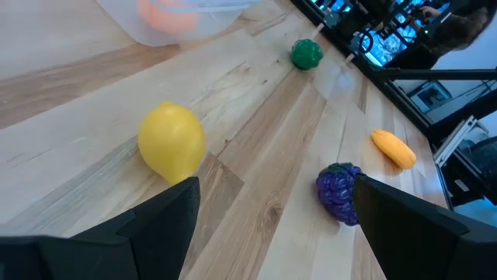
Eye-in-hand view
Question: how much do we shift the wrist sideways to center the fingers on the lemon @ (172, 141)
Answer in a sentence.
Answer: The off-center distance of the lemon @ (172, 141) from the gripper centerline is 58 mm left.

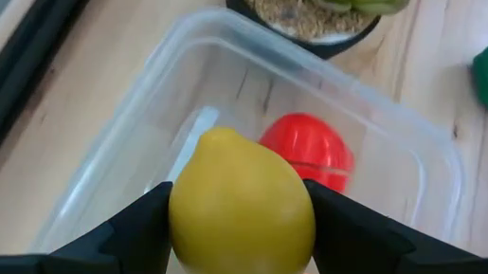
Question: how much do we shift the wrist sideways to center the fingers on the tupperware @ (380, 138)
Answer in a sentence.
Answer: The off-center distance of the tupperware @ (380, 138) from the gripper centerline is 121 mm right.

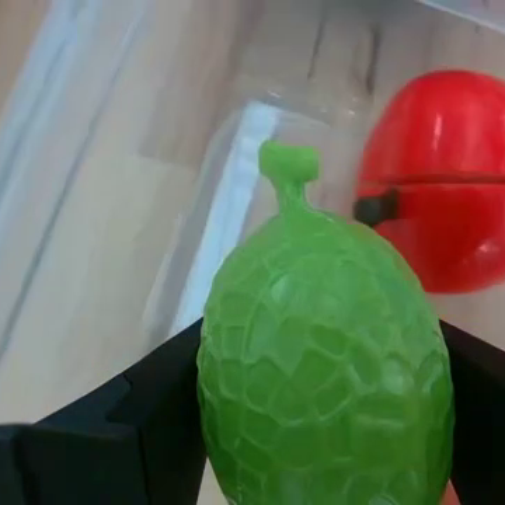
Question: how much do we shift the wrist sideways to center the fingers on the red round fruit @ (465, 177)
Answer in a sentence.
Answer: The off-center distance of the red round fruit @ (465, 177) from the gripper centerline is 36 mm right.

